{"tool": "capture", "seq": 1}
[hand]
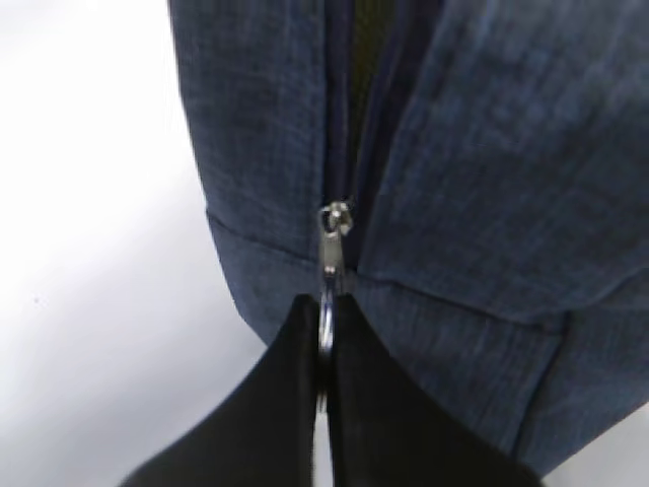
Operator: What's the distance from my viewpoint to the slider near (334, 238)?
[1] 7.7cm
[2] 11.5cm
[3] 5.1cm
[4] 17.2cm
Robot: 2
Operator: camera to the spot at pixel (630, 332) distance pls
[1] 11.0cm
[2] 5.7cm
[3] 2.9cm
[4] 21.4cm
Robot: 1
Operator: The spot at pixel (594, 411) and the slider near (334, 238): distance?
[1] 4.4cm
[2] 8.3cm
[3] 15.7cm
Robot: 2
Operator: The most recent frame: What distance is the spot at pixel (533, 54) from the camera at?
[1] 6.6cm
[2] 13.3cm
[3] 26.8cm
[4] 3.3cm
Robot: 1
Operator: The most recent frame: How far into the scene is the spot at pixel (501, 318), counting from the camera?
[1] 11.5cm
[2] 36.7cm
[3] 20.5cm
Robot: 1
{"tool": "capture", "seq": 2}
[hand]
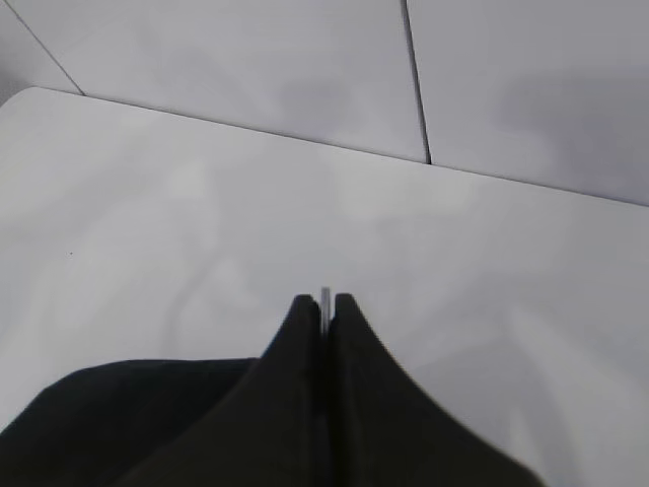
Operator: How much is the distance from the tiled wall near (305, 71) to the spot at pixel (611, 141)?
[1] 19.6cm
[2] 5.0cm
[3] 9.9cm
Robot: 1
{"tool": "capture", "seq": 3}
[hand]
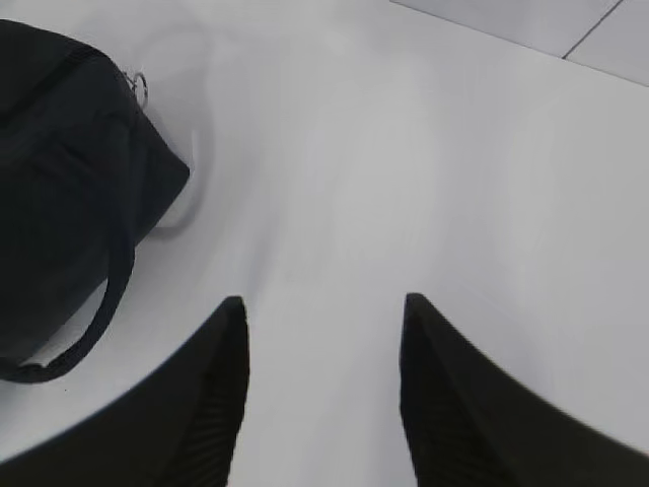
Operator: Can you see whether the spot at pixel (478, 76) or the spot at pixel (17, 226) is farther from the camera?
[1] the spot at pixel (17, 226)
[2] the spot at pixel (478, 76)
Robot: 2
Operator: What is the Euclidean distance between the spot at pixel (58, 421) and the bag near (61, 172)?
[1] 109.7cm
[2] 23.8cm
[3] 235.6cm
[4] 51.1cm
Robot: 2
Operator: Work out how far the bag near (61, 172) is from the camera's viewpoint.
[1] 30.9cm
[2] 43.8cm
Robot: 1
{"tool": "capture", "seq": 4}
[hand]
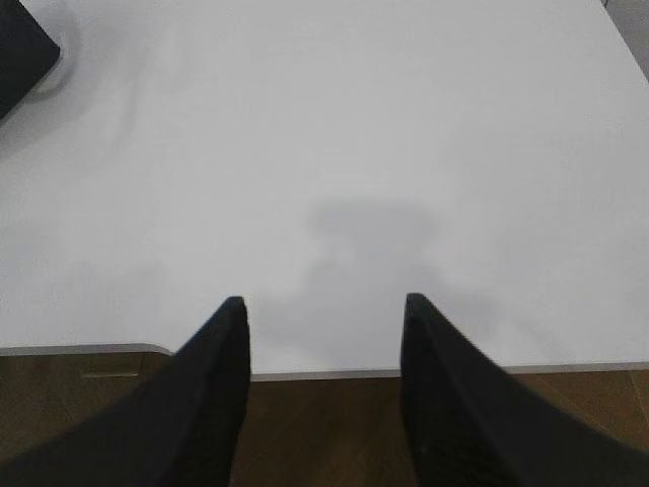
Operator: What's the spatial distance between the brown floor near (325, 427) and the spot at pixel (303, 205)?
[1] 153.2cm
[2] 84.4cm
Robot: 2
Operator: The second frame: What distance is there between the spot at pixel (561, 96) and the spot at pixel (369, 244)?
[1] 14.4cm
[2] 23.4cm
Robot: 1
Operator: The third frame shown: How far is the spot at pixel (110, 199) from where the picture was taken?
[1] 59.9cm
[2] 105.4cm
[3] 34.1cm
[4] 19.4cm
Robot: 3
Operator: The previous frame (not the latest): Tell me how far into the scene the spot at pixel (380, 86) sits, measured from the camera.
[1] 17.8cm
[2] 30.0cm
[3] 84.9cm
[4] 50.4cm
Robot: 4
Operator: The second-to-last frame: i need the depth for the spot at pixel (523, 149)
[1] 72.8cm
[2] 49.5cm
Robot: 2
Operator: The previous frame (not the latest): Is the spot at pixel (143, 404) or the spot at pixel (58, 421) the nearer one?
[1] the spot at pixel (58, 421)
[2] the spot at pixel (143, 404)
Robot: 2
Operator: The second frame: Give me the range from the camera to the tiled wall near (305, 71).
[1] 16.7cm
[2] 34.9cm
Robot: 2
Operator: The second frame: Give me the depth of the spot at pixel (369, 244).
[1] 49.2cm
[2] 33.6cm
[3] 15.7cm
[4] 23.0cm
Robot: 2
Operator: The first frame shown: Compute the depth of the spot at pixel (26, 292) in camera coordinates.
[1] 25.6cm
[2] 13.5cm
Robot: 1
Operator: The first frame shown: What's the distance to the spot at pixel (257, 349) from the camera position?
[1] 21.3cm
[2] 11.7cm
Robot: 1
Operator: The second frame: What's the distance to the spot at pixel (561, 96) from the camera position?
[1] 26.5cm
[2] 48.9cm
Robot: 1
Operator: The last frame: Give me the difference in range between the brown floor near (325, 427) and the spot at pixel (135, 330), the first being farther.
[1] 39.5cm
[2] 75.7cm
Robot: 2
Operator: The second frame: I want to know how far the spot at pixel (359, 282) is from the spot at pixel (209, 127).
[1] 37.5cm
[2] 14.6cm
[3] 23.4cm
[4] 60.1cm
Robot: 3
